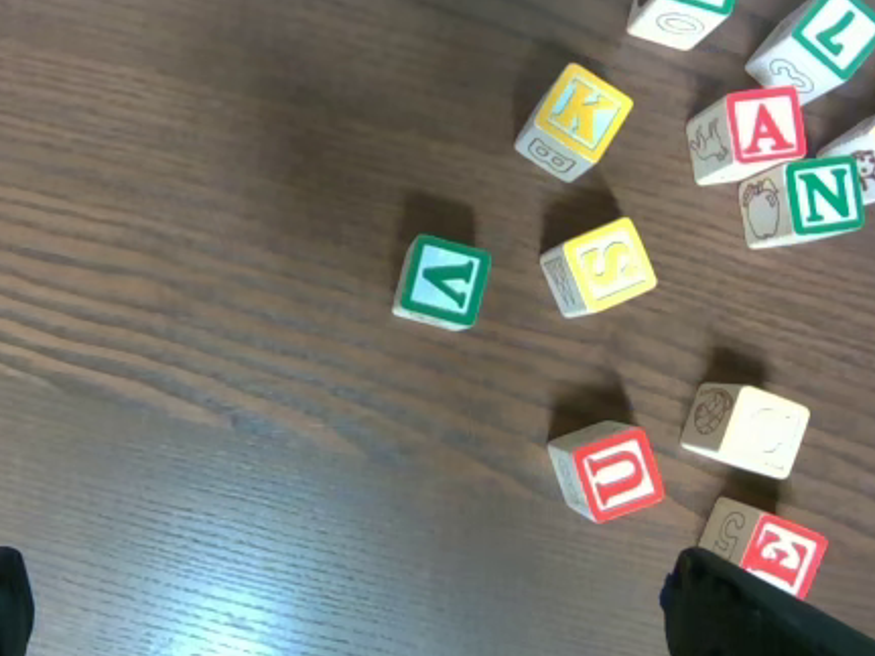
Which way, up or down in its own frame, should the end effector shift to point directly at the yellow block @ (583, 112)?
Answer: You'd move up.
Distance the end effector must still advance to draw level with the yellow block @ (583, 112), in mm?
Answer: Around 206 mm to go.
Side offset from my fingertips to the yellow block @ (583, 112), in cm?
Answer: It comes to 9.6 cm right.
